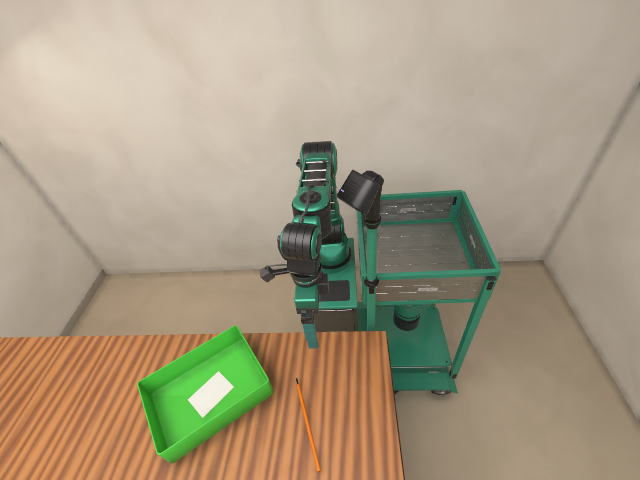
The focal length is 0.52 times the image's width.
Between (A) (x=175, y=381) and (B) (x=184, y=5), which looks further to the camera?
(B) (x=184, y=5)

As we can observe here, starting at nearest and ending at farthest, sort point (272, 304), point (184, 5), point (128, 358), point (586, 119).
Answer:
point (128, 358), point (184, 5), point (586, 119), point (272, 304)

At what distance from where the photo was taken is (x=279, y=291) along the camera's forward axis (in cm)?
242.6

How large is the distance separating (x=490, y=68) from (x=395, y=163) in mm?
618

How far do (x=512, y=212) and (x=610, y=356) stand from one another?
36.39 inches

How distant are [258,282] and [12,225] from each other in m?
1.48

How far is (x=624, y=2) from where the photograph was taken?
4.518ft

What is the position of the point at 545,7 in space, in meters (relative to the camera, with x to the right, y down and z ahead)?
(0.924, -0.952, 1.397)

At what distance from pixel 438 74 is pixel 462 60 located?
111 mm

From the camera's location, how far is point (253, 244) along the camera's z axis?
2409mm

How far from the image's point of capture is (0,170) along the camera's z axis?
6.230 feet

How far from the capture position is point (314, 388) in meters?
1.15

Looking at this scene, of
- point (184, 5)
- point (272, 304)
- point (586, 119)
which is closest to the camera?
point (184, 5)

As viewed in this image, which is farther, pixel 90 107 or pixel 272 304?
pixel 272 304

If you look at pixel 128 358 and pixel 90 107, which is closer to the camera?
pixel 128 358

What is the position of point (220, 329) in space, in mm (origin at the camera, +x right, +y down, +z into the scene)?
(-654, 588, 2240)

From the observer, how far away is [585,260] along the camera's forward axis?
6.537ft

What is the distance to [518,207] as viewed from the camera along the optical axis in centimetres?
211.1

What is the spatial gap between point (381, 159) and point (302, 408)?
52.83 inches

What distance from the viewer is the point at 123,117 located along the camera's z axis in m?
1.78

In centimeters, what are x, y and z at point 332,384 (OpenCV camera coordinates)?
(4.2, 49.1, 115.8)

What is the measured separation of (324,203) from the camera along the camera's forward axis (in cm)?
69.4

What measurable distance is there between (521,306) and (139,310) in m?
2.57
